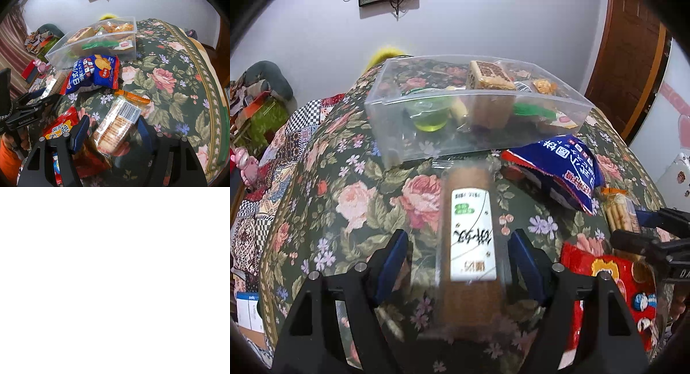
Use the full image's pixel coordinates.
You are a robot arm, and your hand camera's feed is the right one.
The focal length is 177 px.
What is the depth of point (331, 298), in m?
0.050
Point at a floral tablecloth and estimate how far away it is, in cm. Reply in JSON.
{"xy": [351, 201], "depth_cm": 14.4}
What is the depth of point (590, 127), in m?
0.257
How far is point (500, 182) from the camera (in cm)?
16.2
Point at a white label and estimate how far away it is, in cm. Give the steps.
Location: (471, 230)
Edge pixels: (450, 235), (493, 234)
Apparent size = √((493 - 450)² + (235 - 234)²) = 43 px
Real size ≈ 2.5 cm
Distance = focal length · real size / apparent size = 177 · 2.5 / 43 = 10.3 cm
